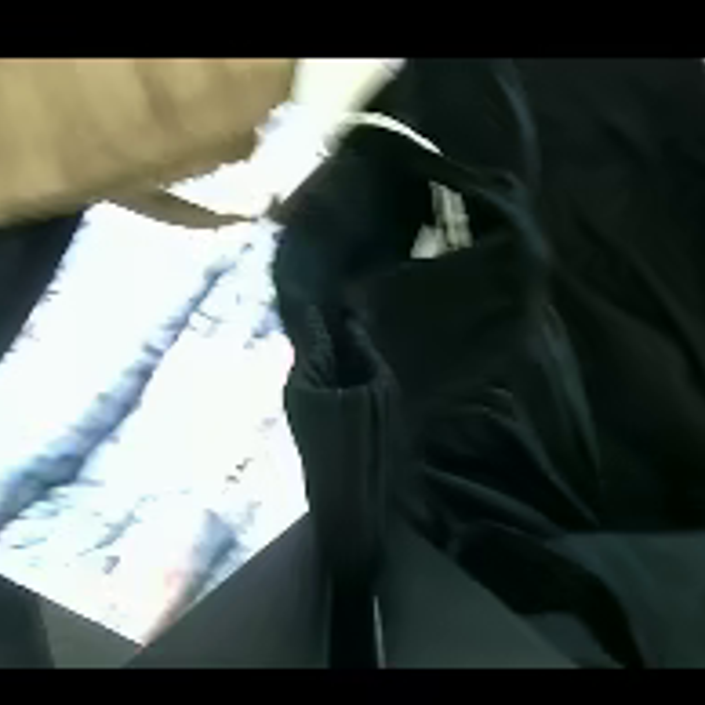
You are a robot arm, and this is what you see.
Prompt: Distance from camera to pixel (168, 89): does it exceed 10 cm? True or false?
Response: True.

Prompt: At what distance from the camera does pixel (49, 336) appear? Reply in plain English.
Response: Roughly 29.3 cm from the viewpoint.

Prompt: Give me the range from the camera to pixel (208, 379). Reply in plain English.
Response: Maybe 31.3 cm.

Prompt: how far away is pixel (263, 96) from the camera in this shot
Reply in plain English.
Response: Its depth is about 30.0 cm.

Prompt: Pixel (1, 107) or pixel (183, 546): which one is farther away from the camera? Reply in plain English.
Response: It would be pixel (183, 546).

Prompt: What's the depth to pixel (259, 132)? Reply in plain English.
Response: Close to 31.9 cm.

Prompt: Now find how far pixel (263, 96) is from pixel (168, 89). Reply in plain English.
Response: Approximately 4.1 cm.

